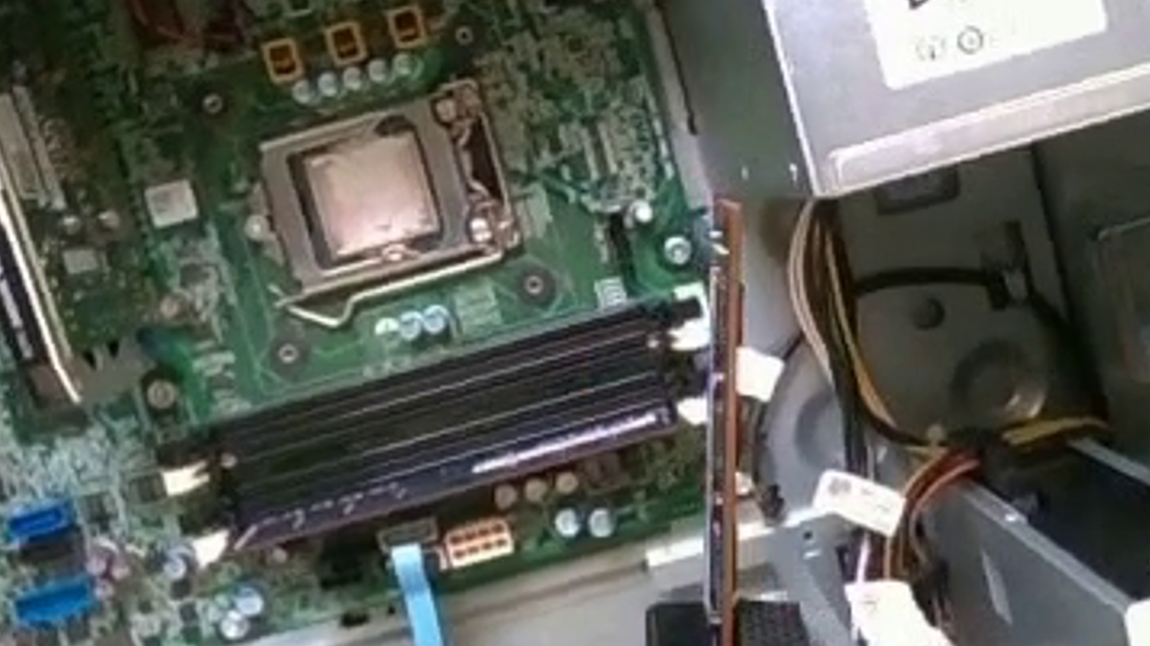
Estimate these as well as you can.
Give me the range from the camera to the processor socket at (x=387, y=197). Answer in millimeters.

About 367mm.

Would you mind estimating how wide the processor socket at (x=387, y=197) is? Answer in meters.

About 0.067m.

